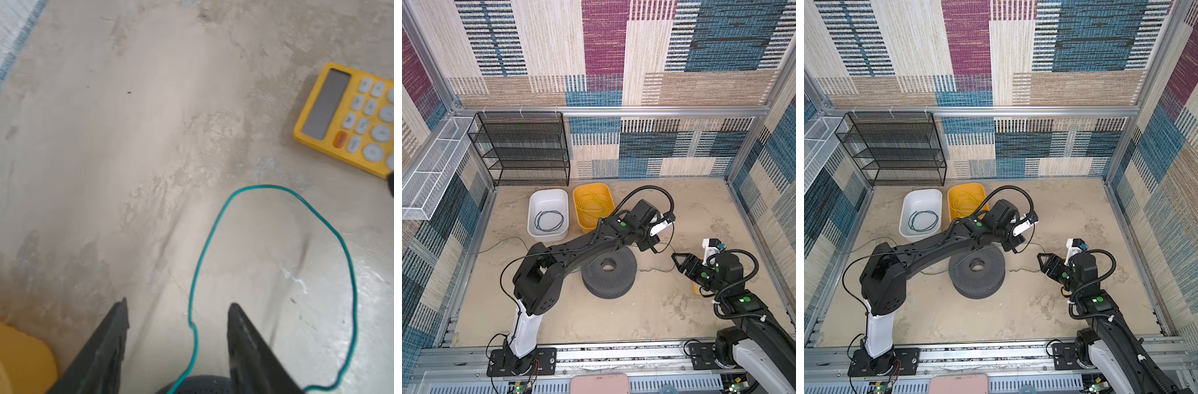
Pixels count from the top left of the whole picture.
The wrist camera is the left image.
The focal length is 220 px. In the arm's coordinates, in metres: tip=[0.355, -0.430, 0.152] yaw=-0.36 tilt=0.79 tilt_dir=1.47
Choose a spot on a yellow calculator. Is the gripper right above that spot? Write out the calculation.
Yellow calculator: at (379, 119)
Where the gripper would land: (208, 285)
Gap right in the picture ≈ 0.168 m
Gap up in the picture ≈ 0.139 m
Picture right, in the arm's axes = (cos(yaw), sin(yaw)) = (cos(-0.36), sin(-0.36)) = (0.936, -0.352)
Picture up, in the arm's axes = (-sin(yaw), cos(yaw)) = (0.352, 0.936)
Move = gap right × picture right + gap up × picture up = 0.168 × (0.936, -0.352) + 0.139 × (0.352, 0.936) = (0.206, 0.071) m
New position = tip + move = (0.355, -0.430) + (0.206, 0.071) = (0.561, -0.359) m
Length of the move = √(0.206² + 0.071²) = 0.218 m
Lined up (within 0.02 m)? 0.218 ≥ 0.02, so no
